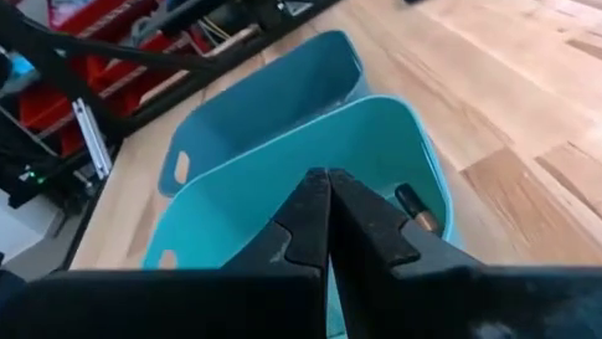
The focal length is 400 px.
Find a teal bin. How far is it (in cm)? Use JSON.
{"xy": [312, 80], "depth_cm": 42.7}
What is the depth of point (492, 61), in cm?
36.5
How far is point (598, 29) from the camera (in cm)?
32.4
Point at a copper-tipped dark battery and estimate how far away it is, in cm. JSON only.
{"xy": [413, 201], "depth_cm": 27.4}
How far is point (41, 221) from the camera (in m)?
2.975
